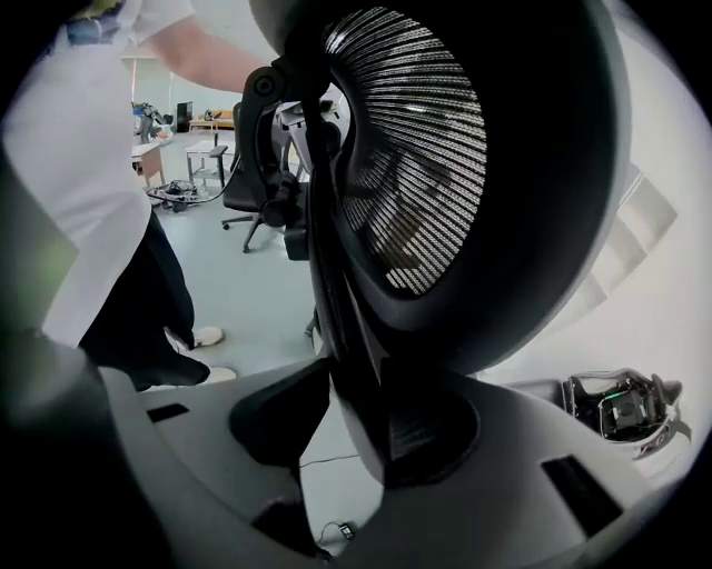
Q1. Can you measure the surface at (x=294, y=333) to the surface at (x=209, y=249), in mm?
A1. 1040

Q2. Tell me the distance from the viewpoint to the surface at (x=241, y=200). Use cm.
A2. 95.9

